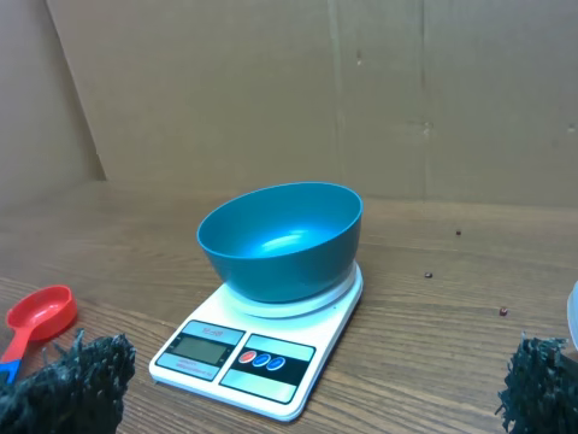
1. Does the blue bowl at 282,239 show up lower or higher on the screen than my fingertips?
higher
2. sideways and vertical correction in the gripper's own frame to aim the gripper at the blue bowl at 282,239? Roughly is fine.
5 centimeters to the left, then 15 centimeters down
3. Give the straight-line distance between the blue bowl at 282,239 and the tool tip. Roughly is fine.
38 centimeters
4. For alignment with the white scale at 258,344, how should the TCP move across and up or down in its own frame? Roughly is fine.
6 centimeters to the left, then 18 centimeters down
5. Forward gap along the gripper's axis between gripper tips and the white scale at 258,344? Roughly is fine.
20 centimeters
